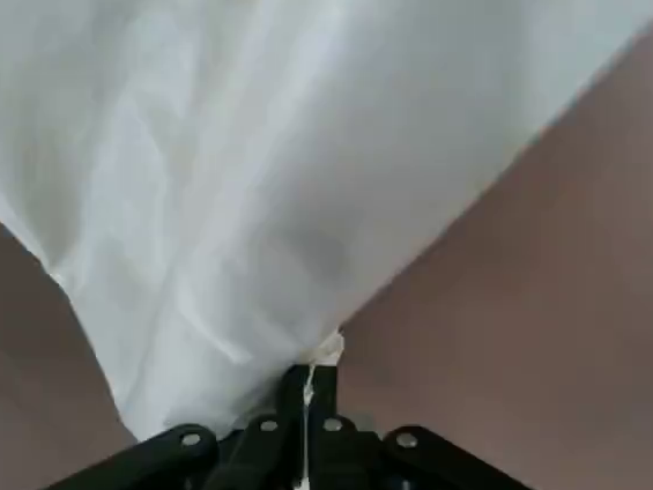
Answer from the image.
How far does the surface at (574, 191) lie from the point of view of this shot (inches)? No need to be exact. About 9 inches
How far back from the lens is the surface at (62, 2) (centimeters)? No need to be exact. About 21 centimeters
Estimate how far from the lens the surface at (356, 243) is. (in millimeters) About 241 millimeters
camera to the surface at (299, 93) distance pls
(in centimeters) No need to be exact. About 20 centimeters
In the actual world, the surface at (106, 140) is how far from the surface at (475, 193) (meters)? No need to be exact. About 0.21 meters
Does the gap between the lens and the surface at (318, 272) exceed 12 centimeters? Yes
